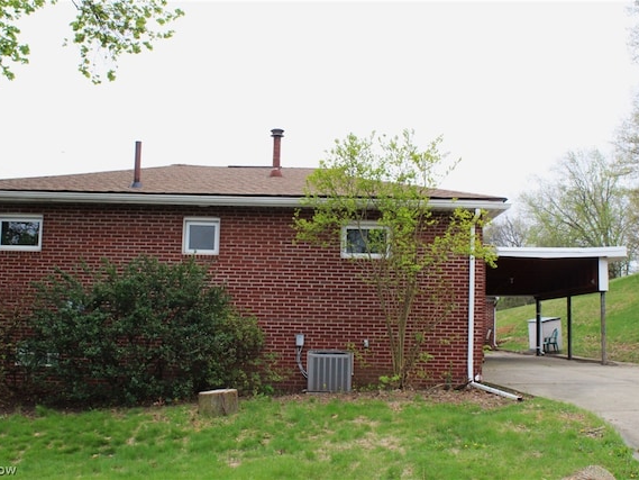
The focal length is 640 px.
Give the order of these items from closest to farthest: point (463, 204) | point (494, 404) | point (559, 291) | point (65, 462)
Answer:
point (65, 462) → point (494, 404) → point (463, 204) → point (559, 291)

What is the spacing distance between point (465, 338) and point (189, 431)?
4.91 m

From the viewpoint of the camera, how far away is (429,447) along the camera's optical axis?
22.5 ft

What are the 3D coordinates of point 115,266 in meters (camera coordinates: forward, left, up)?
(10.41, 3.35, -0.44)

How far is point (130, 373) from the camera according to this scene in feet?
30.3

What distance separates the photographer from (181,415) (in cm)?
846

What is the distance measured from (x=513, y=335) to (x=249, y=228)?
2309cm

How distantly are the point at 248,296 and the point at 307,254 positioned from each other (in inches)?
47.2

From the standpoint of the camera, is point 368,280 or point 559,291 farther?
point 559,291

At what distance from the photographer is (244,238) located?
10.8 metres

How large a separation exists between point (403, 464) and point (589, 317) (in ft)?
73.4

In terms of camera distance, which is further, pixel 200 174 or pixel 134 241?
pixel 200 174

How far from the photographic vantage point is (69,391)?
9447 millimetres

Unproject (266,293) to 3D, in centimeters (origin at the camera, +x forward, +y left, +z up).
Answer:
(1067, 88, -90)

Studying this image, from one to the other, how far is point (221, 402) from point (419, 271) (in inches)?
143

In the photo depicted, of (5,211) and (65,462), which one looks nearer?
(65,462)

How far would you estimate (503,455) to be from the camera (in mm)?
6493

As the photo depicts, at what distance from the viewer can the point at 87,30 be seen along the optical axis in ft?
33.8

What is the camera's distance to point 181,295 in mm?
9459

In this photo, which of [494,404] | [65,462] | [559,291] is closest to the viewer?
[65,462]

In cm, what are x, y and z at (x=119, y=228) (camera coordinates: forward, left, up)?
(1078, 339, 19)

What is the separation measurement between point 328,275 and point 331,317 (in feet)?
2.27

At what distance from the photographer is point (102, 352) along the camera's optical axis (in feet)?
30.2
